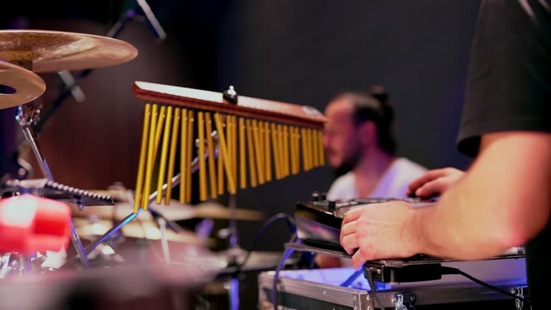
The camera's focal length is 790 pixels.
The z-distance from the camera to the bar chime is 164 centimeters.
